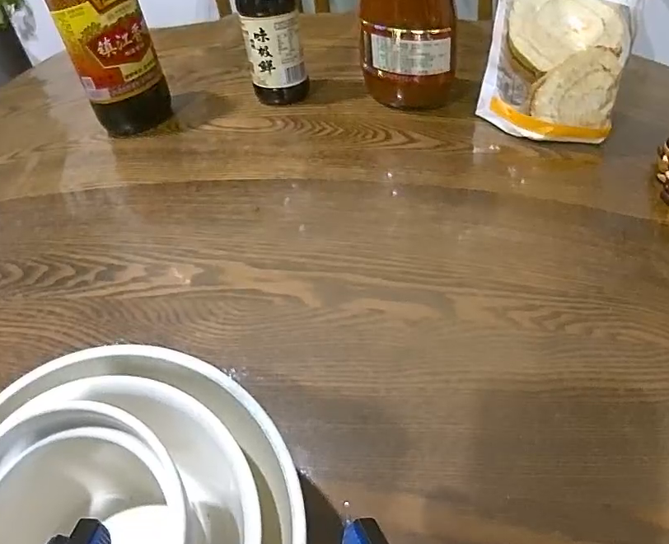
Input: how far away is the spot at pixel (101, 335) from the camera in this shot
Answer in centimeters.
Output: 25.0 cm
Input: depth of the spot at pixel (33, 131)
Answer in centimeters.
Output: 42.4 cm
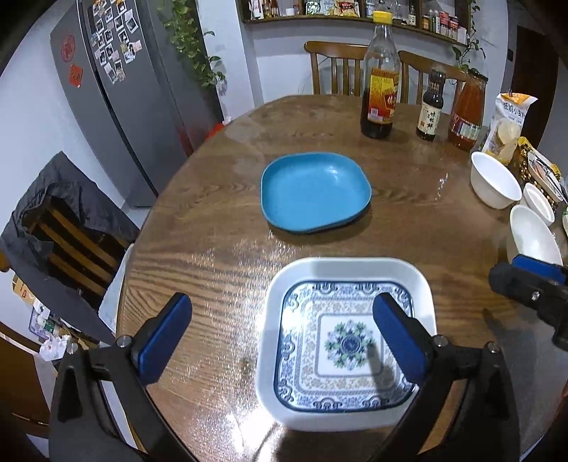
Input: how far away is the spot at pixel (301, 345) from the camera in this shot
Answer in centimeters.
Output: 16.5 cm
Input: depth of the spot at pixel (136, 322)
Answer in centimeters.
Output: 19.3 cm
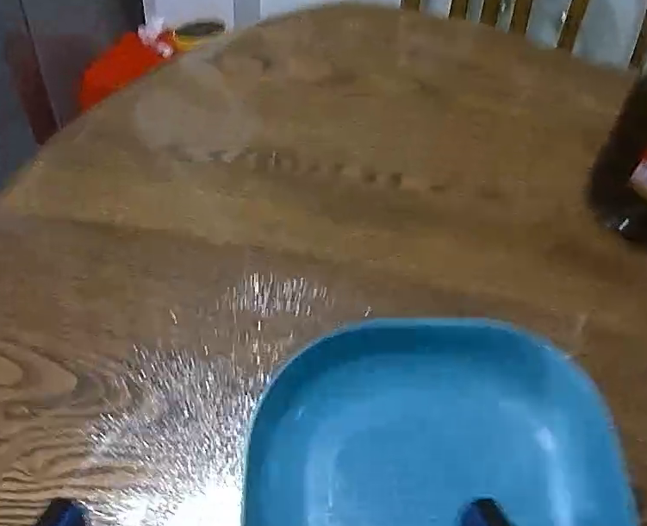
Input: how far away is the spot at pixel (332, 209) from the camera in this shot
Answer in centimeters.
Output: 26.1 cm
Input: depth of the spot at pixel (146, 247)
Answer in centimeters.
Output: 23.6 cm
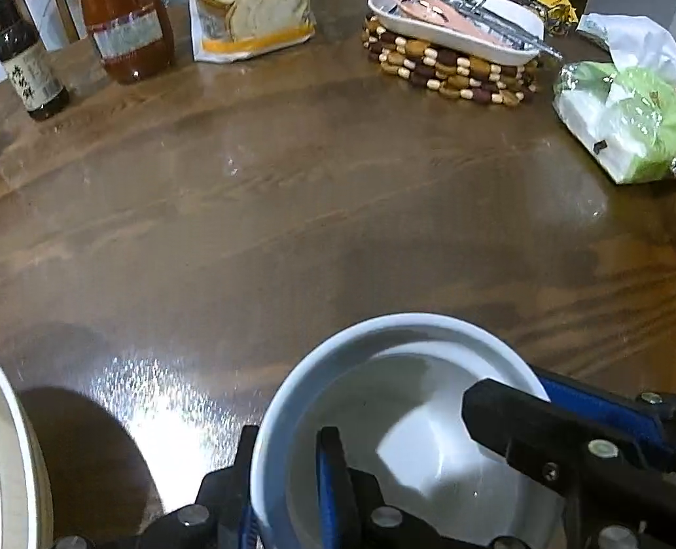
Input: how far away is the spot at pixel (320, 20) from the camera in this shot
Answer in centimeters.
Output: 36.9 cm
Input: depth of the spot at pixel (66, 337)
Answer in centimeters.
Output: 17.3 cm
